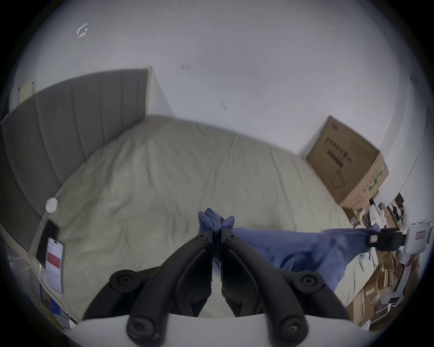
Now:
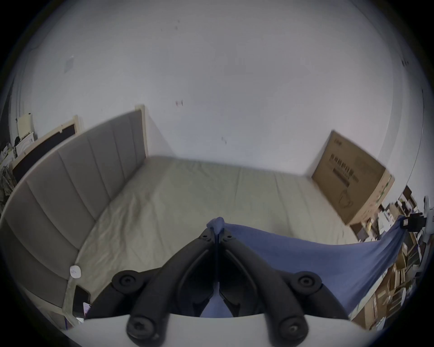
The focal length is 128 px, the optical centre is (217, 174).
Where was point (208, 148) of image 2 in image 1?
[208, 112]
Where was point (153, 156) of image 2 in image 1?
[152, 115]
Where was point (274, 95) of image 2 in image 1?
[276, 71]
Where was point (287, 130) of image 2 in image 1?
[285, 106]
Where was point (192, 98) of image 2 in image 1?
[198, 64]
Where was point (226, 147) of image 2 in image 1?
[225, 113]
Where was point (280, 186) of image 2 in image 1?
[274, 155]
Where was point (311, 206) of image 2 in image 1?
[304, 178]
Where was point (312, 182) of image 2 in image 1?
[306, 163]
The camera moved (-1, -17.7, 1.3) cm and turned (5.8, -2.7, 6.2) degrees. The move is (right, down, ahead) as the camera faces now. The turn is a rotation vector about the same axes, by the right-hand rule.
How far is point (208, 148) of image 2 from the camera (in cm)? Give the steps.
Match in image 1: (208, 112)
Lens distortion: too large to triangulate
Estimated depth ≈ 92.3 cm
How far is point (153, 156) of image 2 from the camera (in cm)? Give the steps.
Match in image 1: (152, 115)
Lens distortion: too large to triangulate
Estimated depth ≈ 91.6 cm
